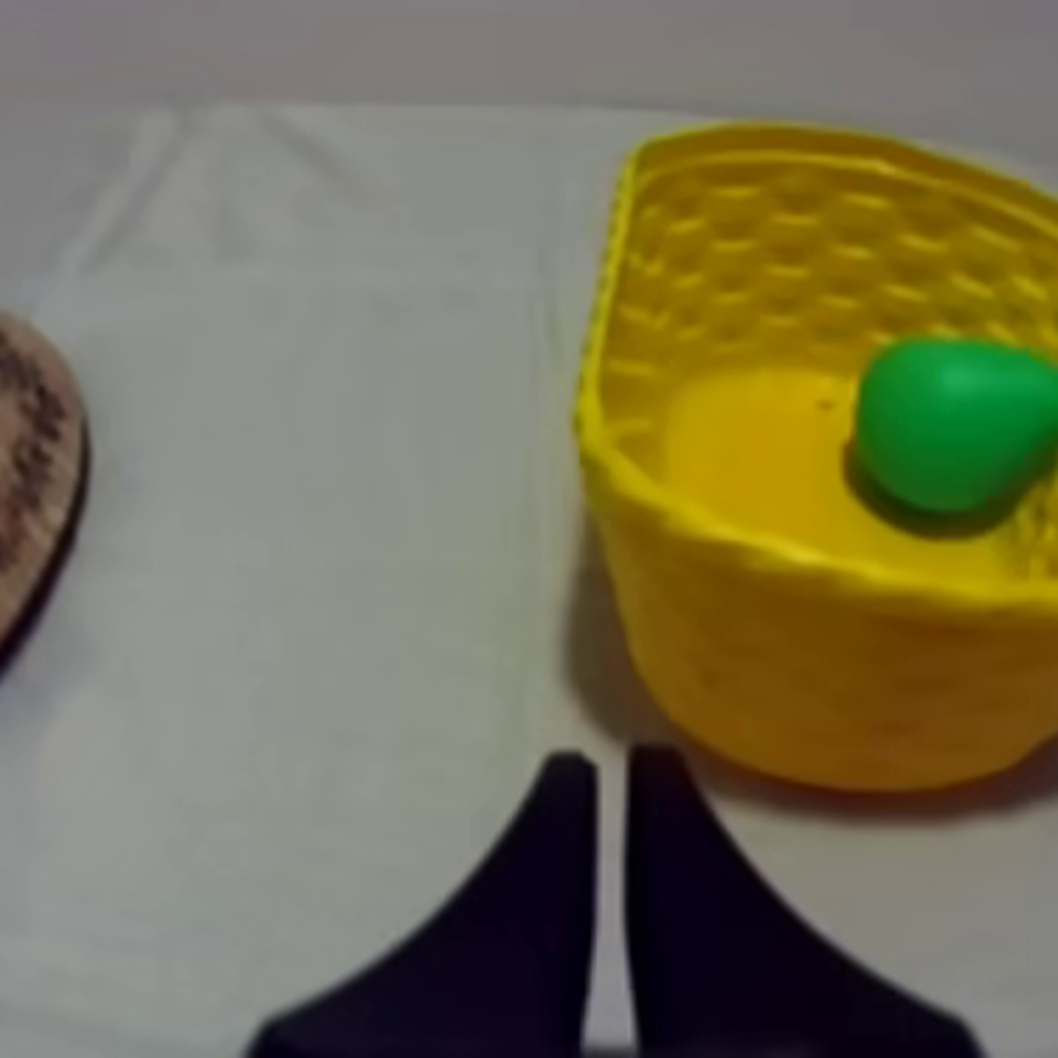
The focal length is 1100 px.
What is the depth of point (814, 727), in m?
0.277
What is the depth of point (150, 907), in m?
0.257
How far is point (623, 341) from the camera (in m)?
0.360
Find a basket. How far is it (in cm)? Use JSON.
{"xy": [865, 651], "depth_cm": 24.7}
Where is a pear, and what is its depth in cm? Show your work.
Location: (969, 409)
Opposite edges: (855, 408), (1057, 447)
Span in pixels = sqrt((1057 - 855)^2 + (447 - 408)^2) = 206 px
True span ≈ 7.2 cm
Depth = focal length * true span / span in pixels = 1100 * 7.2 / 206 = 38.4 cm
